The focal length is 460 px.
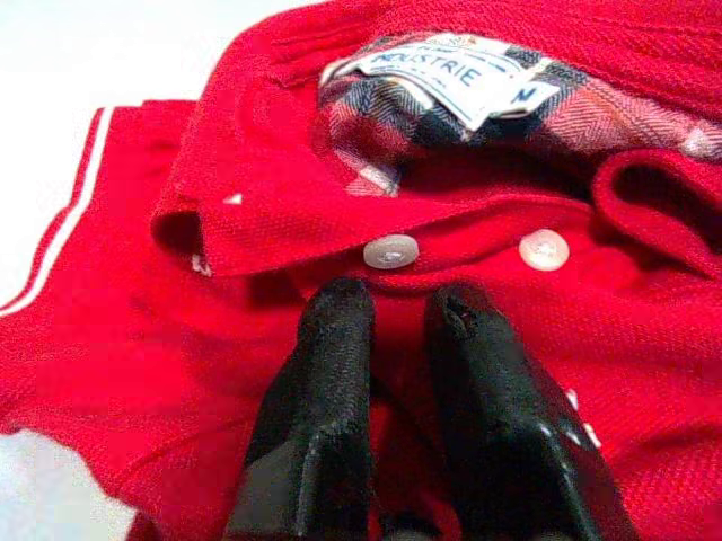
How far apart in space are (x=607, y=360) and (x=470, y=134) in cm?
5.3

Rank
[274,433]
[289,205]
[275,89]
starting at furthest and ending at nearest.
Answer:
1. [275,89]
2. [289,205]
3. [274,433]

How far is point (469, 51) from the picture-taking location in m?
0.101

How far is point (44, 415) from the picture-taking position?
96 mm

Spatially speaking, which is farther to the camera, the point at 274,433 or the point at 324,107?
the point at 324,107

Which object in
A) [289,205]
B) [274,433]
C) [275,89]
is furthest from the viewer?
[275,89]

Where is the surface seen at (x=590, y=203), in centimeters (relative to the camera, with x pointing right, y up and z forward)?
(5.3, 1.5, 10.7)

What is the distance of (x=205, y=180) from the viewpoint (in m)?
0.105

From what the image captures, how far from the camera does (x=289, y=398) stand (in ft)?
0.217

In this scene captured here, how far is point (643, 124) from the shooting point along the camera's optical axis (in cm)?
9.5

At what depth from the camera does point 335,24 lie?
0.140 metres

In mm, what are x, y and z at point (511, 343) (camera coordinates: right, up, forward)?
(23, -11, 71)

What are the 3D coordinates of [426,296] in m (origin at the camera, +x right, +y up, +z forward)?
(0.014, -0.006, 0.101)

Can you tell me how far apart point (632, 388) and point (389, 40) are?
96 mm

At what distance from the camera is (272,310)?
112 mm

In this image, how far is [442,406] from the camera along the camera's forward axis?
0.255ft

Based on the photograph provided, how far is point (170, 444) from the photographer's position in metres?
0.089

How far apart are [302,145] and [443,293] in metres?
0.055

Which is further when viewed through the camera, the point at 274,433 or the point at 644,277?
the point at 644,277

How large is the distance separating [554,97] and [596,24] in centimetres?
2.5

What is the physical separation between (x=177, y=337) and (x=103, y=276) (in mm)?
32

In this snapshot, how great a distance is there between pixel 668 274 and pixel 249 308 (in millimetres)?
97

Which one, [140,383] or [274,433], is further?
[140,383]
